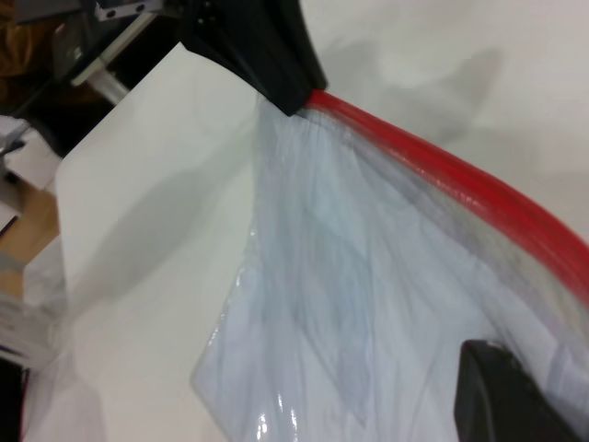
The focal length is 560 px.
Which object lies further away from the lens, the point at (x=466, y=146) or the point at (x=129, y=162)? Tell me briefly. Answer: The point at (x=129, y=162) is deeper.
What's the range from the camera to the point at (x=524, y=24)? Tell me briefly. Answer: Close to 38.2 cm.
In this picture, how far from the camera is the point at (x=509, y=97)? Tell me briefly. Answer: Depth: 35.7 cm.
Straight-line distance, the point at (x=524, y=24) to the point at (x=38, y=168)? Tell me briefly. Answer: ~280.5 cm
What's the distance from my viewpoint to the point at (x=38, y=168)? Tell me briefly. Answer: About 280.4 cm.
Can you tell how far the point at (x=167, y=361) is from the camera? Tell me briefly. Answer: 43.3 cm from the camera.
